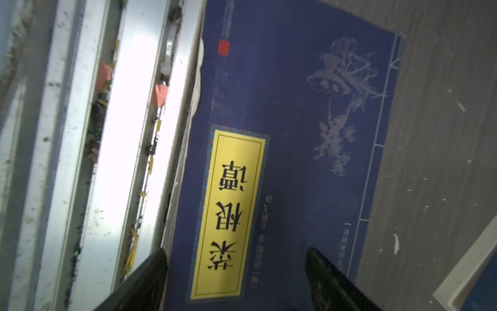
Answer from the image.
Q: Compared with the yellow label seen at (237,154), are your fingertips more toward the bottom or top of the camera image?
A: bottom
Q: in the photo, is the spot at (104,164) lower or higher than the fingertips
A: higher
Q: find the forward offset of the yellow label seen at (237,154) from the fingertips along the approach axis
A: 3.2 centimeters
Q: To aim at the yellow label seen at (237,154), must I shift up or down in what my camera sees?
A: up
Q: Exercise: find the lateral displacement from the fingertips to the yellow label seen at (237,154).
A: left: 0.2 centimeters
